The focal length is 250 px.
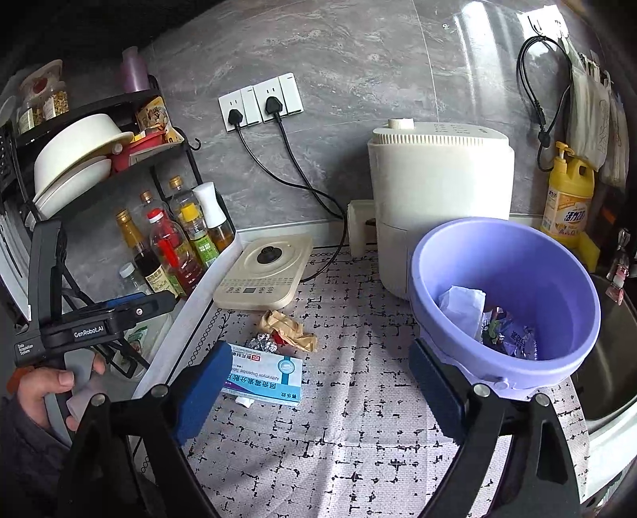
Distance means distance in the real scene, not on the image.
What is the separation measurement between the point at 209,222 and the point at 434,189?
47.6cm

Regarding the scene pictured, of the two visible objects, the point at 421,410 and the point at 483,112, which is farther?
the point at 483,112

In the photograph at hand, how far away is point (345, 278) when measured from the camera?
1.494 feet

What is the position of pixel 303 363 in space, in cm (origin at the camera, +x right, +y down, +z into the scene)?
(-2.2, 12.8, 32.9)

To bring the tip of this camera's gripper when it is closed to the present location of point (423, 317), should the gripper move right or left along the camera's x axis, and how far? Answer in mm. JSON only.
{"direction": "right", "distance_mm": 73}

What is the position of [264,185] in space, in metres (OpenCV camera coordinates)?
(-0.124, -0.201, 0.525)

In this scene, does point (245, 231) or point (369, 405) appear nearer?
point (369, 405)

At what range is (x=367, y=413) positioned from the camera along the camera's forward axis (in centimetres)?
25.1

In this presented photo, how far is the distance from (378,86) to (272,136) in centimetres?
23.7

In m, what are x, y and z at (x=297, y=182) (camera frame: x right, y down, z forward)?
(-0.044, -0.197, 0.506)

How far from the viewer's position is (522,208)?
407 mm

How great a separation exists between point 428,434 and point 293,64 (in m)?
0.618

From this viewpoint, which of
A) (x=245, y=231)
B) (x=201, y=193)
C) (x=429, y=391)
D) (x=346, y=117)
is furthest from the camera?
(x=245, y=231)

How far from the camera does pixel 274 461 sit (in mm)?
218

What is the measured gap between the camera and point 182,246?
456mm

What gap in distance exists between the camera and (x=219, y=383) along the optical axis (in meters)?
0.098

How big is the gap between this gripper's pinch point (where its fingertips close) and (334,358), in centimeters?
21.3

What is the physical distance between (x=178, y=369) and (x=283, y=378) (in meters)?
0.216

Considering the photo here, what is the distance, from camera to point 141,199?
463 mm

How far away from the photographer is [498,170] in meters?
0.200

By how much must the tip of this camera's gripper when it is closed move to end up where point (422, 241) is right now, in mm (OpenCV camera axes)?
(97, -67, 86)

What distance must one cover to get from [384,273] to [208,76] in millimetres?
552

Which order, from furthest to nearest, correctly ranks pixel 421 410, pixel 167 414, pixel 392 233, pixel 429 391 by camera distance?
pixel 392 233 > pixel 421 410 > pixel 429 391 > pixel 167 414

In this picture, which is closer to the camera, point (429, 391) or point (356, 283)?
point (429, 391)

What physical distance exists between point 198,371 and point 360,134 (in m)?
0.471

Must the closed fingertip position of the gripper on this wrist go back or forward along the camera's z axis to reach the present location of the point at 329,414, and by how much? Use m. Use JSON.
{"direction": "forward", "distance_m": 0.129}

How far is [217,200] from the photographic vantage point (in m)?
0.527
